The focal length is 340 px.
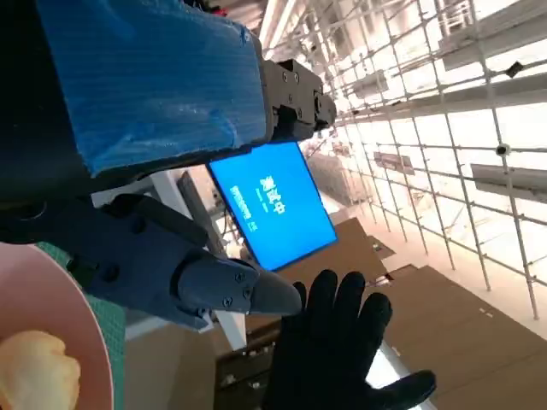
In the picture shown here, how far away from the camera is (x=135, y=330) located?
144.8 centimetres

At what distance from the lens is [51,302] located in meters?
0.28

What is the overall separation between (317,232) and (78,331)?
108.4cm

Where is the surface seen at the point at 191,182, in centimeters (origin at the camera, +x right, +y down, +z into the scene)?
(-29.7, -9.2, 123.8)

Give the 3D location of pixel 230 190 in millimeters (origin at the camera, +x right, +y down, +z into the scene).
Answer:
(-155, -63, 1240)

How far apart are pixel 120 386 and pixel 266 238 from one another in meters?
0.85

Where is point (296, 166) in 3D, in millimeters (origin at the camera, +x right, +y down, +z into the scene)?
(90, -155, 1268)

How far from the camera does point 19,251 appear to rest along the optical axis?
25.3 centimetres

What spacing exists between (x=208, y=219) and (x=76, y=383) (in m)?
1.04

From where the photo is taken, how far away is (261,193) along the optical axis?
4.136ft

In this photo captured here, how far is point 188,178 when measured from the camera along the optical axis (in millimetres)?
1210

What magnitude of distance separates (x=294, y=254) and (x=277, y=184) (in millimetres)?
282

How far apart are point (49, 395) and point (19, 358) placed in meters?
0.03

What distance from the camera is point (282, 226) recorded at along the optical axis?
50.76 inches

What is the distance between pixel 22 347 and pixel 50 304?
0.142 feet

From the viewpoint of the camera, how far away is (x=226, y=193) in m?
1.24

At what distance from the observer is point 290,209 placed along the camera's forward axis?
1286mm

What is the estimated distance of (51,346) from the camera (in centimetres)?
25.3
